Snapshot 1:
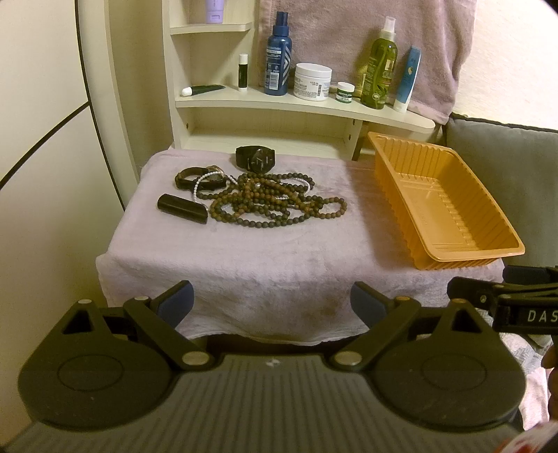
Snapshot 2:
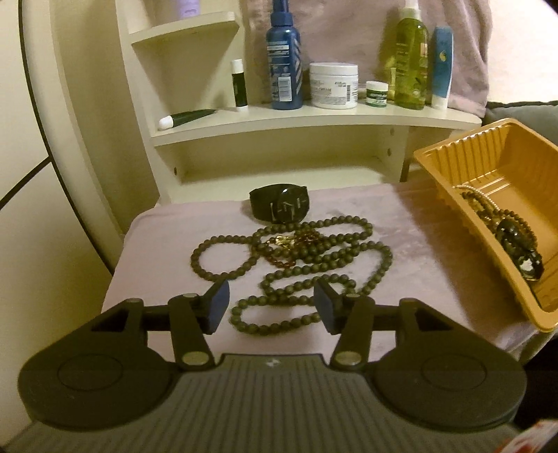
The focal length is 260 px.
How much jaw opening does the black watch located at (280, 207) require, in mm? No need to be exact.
Approximately 61 millimeters

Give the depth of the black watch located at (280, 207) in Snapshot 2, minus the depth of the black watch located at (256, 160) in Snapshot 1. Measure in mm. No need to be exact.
-125 millimeters

